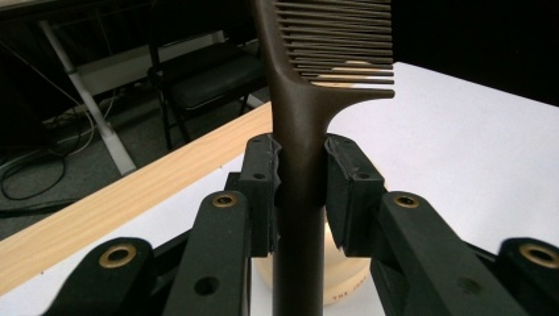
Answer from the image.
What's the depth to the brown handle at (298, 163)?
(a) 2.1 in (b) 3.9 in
b
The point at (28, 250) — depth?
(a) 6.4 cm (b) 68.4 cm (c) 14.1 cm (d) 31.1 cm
d
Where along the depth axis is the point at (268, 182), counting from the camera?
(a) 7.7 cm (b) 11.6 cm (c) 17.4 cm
a
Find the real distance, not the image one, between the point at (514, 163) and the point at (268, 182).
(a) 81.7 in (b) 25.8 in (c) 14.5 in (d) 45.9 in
c
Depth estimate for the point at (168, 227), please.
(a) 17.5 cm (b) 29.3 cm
b
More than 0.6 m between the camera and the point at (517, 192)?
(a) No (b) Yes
a
